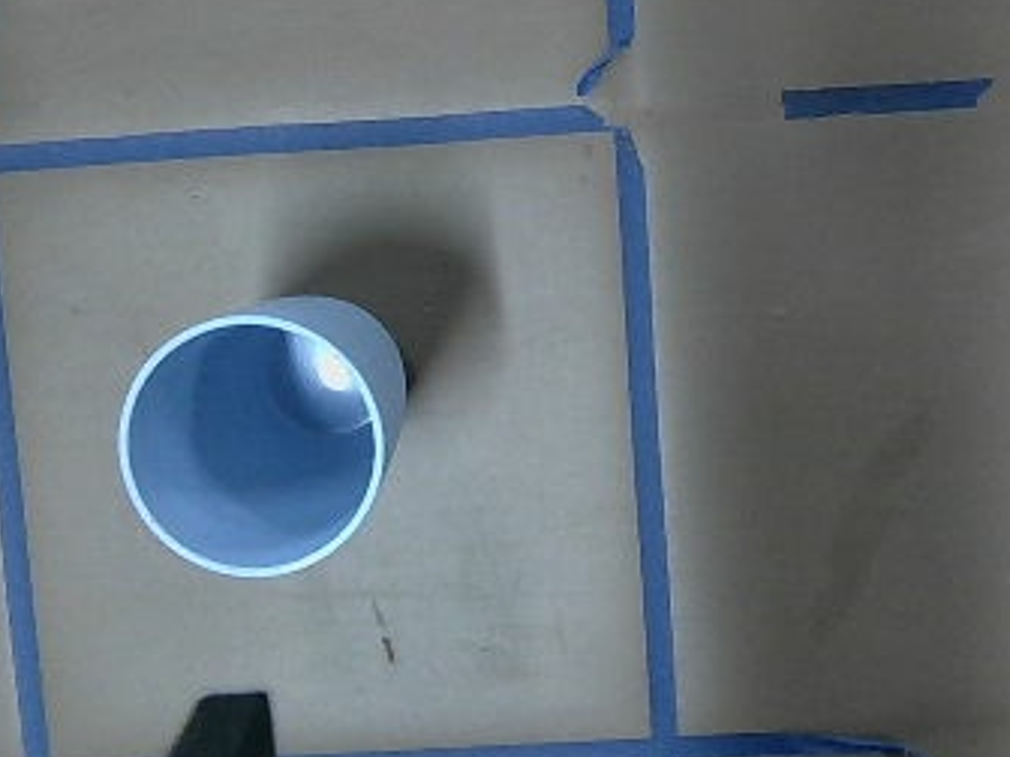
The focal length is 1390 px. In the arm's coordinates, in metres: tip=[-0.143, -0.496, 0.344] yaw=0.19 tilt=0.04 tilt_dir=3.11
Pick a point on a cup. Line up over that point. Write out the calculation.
Cup: pixel (263, 422)
Where the gripper would land: (669, 269)
Offset right in the picture ≈ -0.148 m
Offset up in the picture ≈ -0.054 m
Picture right, in the arm's axes = (cos(yaw), sin(yaw)) = (cos(0.19), sin(0.19)) = (0.982, 0.189)
Picture up, in the arm's axes = (-sin(yaw), cos(yaw)) = (-0.189, 0.982)
Move = offset right × picture right + offset up × picture up = -0.148 × (0.982, 0.189) + (-0.054) × (-0.189, 0.982) = (-0.135, -0.081) m
New position = tip + move = (-0.143, -0.496) + (-0.135, -0.081) = (-0.278, -0.577) m
Length of the move = √((-0.135)² + (-0.081)²) = 0.157 m
Lined up before the move (within 0.02 m)? 0.157 ≥ 0.02, so no
